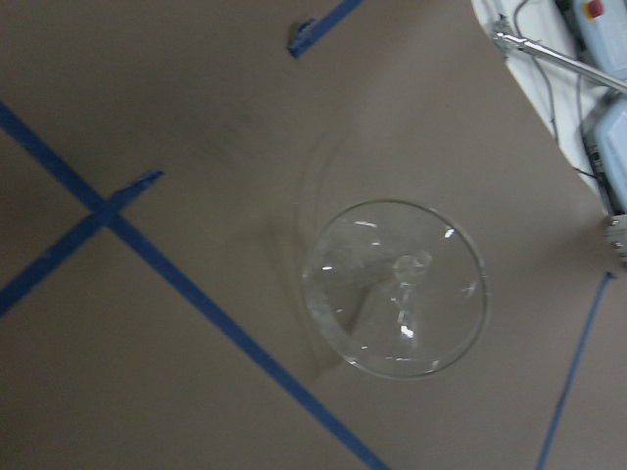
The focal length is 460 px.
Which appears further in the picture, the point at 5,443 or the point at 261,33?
the point at 261,33

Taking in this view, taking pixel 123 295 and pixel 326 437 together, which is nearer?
pixel 123 295

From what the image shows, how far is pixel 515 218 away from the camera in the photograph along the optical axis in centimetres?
44.1

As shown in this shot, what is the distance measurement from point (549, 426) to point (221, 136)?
0.391 metres

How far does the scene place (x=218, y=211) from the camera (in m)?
0.280

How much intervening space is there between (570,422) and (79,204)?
0.468 metres

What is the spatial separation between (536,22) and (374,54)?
500 mm

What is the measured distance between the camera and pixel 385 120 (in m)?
0.367

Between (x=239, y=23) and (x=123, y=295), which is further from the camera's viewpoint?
(x=239, y=23)

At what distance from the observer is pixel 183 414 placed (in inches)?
9.92

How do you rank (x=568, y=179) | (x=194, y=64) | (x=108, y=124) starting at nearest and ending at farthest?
(x=108, y=124)
(x=194, y=64)
(x=568, y=179)

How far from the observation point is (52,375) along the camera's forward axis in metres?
0.222

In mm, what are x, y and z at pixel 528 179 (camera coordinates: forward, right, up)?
(461, 217, 59)

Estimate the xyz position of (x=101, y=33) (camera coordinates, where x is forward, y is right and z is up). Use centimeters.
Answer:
(25.7, -12.0, 11.5)

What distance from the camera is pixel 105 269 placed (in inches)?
9.49

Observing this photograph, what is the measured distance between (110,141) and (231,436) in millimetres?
181

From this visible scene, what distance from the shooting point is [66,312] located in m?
0.229

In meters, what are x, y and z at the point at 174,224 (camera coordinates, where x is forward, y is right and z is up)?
(0.264, -0.081, 0.008)

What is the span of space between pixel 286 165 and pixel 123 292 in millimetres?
132

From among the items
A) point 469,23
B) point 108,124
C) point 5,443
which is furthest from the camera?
point 469,23

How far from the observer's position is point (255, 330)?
281 mm

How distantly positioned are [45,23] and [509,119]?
0.404 metres

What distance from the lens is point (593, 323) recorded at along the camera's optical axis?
1.602ft
